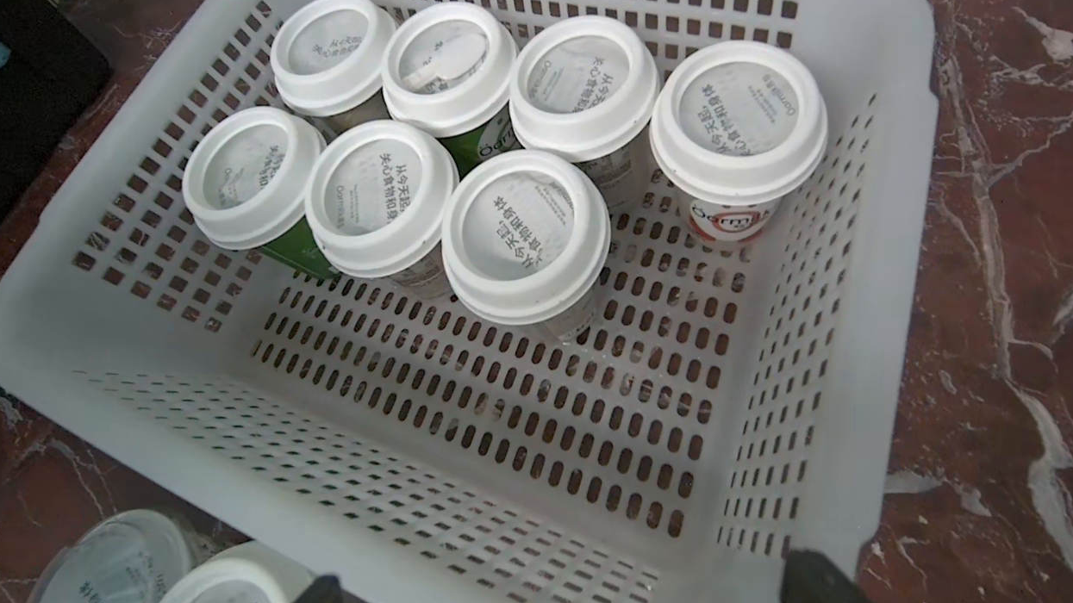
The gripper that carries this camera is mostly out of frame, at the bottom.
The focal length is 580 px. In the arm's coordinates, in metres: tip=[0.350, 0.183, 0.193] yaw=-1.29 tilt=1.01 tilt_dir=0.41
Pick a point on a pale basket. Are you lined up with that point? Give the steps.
Pale basket: at (22, 324)
Where the gripper would land if it went straight down: (634, 600)
Gap right in the picture: about -0.254 m
Gap up in the picture: about 0.093 m
Picture right, in the arm's axes = (cos(yaw), sin(yaw)) = (cos(-1.29), sin(-1.29)) = (0.277, -0.961)
Picture up, in the arm's axes = (-sin(yaw), cos(yaw)) = (0.961, 0.277)
Move = gap right * picture right + gap up * picture up = -0.254 * (0.277, -0.961) + 0.093 * (0.961, 0.277) = (0.019, 0.270) m
Goal = tip + move = (0.350, 0.183) + (0.019, 0.270) = (0.369, 0.453) m
Distance to move = sqrt(0.019^2 + 0.270^2) = 0.271 m
Lined up (within 0.02 m)? 0.271 >= 0.02, so no
